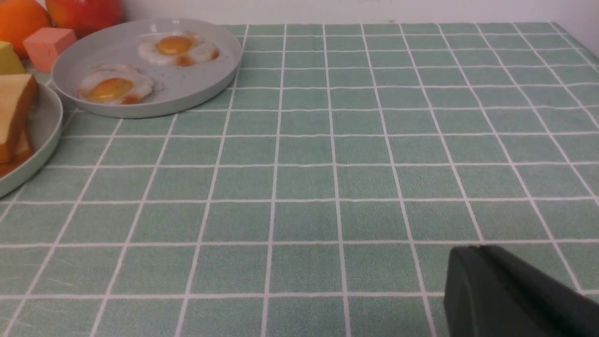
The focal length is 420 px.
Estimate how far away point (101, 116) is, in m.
0.40
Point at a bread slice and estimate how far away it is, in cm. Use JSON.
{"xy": [19, 88], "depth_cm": 36.5}
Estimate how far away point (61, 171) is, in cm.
34.0
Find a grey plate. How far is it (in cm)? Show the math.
Position in the image: (188, 84)
Edges: (52, 79), (240, 58)
Size in the image = sqrt((240 - 52)^2 + (79 - 58)^2) = 189 px
Physical size ≈ 18.2 cm
Distance from the camera = focal length * physical size / size in the image = 420 * 18.2 / 189 = 40.4 cm
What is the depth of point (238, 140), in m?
0.37
